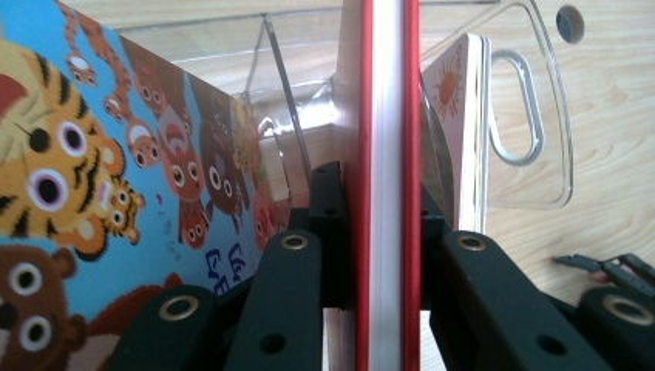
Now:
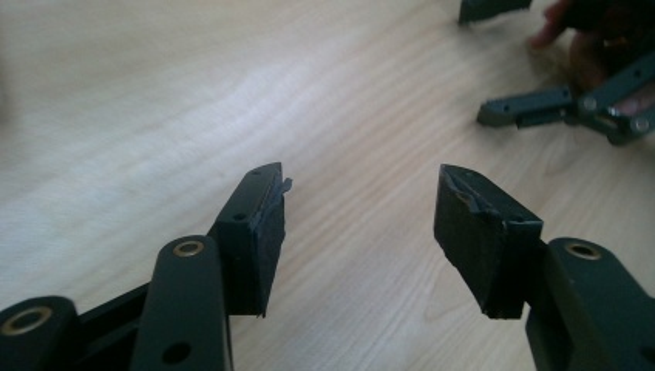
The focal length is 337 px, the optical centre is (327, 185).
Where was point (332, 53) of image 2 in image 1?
hidden
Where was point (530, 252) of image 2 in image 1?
on the gripper
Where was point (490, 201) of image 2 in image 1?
on the gripper
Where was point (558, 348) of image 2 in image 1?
on the gripper
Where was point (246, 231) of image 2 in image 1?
on the gripper
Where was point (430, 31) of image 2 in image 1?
[540, 261]
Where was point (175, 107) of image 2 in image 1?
hidden
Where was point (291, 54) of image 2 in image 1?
hidden
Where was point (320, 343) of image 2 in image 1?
out of view
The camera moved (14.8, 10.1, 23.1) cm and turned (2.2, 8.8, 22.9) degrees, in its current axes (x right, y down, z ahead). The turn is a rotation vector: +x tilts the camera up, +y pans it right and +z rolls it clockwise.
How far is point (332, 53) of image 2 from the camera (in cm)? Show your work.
In image 1: hidden, so can't triangulate
Depth: about 16.1 cm
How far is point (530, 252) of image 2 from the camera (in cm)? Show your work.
In image 1: it moves with the camera, so can't triangulate
Depth: about 7.0 cm
